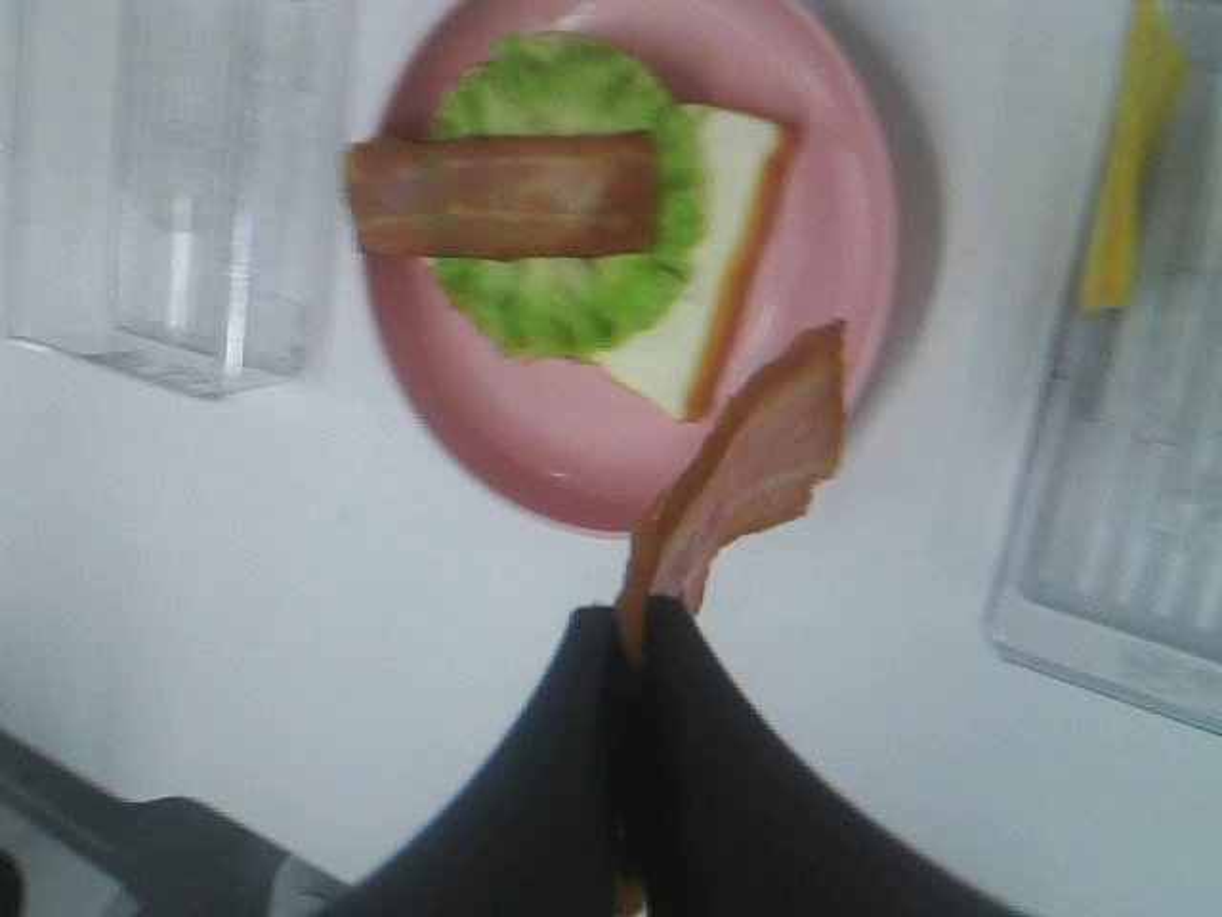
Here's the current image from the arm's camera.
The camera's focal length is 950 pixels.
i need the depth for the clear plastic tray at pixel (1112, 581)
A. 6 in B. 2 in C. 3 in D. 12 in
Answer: D. 12 in
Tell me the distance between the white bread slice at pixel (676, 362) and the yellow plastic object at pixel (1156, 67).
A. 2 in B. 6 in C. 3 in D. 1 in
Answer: B. 6 in
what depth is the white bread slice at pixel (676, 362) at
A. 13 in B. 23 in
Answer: A. 13 in
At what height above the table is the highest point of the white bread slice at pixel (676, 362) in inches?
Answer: 1 in
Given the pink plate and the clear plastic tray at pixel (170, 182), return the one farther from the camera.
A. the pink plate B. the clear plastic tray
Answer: B. the clear plastic tray
